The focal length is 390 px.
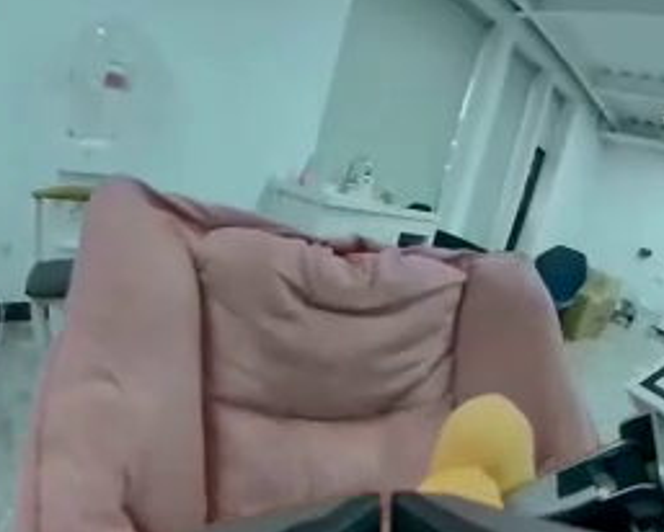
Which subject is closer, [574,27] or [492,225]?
[574,27]

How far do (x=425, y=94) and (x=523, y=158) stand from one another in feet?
5.492

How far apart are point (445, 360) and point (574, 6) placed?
136.92 inches

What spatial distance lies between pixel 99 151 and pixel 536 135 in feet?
13.045

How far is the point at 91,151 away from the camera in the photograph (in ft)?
4.867

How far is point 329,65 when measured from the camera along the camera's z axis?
7.221 ft

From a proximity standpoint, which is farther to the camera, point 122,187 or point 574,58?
point 574,58

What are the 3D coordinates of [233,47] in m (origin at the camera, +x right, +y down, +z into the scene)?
(-0.506, -1.097, 1.847)

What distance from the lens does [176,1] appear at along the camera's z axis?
1.611 m

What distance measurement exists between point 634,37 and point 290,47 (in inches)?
123.41

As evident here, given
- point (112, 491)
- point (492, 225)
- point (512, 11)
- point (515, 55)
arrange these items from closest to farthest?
1. point (112, 491)
2. point (512, 11)
3. point (515, 55)
4. point (492, 225)

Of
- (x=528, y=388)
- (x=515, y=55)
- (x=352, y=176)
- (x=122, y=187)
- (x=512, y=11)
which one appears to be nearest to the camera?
(x=122, y=187)

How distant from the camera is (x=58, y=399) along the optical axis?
0.873 ft

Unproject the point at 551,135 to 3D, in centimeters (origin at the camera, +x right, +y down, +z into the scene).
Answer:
(263.5, -166.0, 423.6)

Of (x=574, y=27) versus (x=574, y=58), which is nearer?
(x=574, y=27)

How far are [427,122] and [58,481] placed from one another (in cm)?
321.8

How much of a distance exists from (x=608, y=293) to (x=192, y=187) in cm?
362.3

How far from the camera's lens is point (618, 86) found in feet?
11.580

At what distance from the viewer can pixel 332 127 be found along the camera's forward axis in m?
2.472

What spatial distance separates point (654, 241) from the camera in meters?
4.009

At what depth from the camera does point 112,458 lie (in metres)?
0.271

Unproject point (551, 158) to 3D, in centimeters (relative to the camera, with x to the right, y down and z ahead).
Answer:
(262.4, -136.1, 423.7)

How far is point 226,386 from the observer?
41.9 cm
